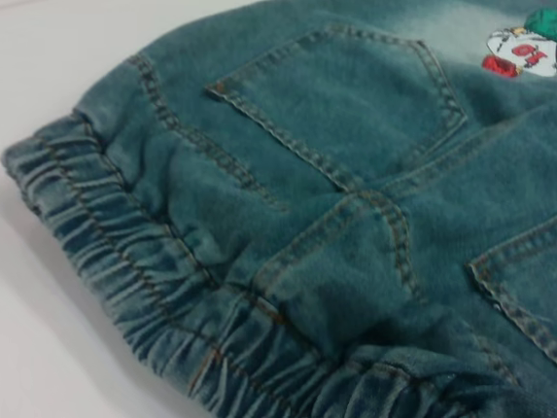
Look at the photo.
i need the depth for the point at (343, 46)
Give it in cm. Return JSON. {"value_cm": 38.1}
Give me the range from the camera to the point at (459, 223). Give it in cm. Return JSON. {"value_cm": 27.3}
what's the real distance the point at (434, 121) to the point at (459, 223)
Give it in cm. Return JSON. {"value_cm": 9.5}
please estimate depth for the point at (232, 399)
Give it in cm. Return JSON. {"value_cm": 21.5}
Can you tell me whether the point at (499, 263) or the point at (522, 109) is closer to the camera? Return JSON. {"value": "point at (499, 263)"}
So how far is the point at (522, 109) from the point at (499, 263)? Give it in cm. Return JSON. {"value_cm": 12.7}
